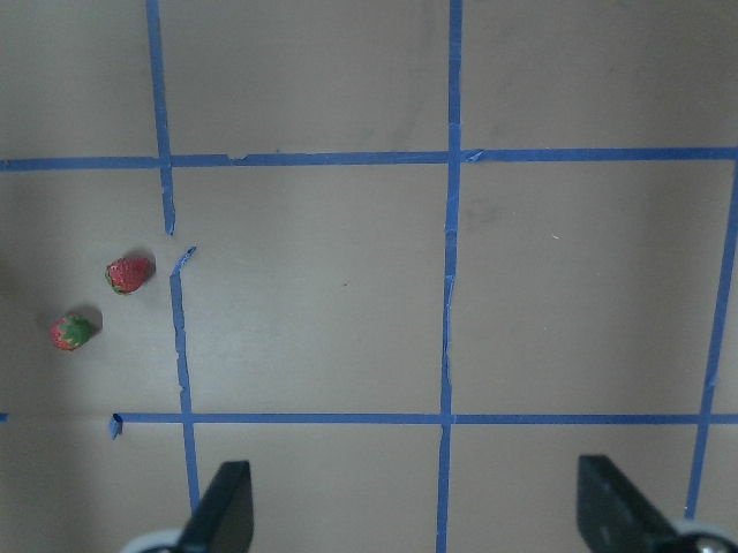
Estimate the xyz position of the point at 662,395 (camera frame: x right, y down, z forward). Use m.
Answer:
(0.266, 0.107, 0.487)

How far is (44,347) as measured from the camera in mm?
496

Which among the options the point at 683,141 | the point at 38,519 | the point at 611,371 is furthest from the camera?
the point at 38,519

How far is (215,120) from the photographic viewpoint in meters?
0.445

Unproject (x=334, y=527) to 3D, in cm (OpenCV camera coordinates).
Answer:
(-3.5, 24.6, 52.8)

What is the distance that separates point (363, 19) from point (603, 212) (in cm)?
25.3

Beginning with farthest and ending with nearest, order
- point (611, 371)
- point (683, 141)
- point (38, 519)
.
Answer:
point (38, 519) → point (611, 371) → point (683, 141)

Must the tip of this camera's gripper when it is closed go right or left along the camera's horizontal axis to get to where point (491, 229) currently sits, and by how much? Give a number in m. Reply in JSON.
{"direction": "right", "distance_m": 0.091}

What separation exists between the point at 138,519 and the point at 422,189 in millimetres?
427

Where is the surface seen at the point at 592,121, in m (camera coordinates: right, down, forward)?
(0.180, -0.128, 0.436)

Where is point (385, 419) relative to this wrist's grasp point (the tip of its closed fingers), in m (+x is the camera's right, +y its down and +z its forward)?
(0.002, 0.075, 0.341)

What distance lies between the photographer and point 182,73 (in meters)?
0.438

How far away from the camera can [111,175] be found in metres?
0.458

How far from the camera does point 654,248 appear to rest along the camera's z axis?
1.501ft

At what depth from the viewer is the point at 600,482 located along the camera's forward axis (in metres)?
0.131

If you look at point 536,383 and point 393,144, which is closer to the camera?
point 393,144

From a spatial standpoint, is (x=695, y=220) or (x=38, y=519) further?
(x=38, y=519)

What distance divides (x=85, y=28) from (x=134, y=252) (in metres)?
0.187

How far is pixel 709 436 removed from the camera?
49.4 centimetres

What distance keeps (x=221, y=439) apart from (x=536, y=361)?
0.304 m

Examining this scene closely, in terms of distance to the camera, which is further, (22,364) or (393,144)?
(22,364)

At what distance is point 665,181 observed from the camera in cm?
44.5

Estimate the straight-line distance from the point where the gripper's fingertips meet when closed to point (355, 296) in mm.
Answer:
318

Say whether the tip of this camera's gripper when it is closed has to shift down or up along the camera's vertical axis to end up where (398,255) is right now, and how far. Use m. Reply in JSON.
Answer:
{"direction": "up", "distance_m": 0.078}

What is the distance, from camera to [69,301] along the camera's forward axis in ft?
1.593

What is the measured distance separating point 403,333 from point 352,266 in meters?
0.076

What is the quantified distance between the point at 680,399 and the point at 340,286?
327mm
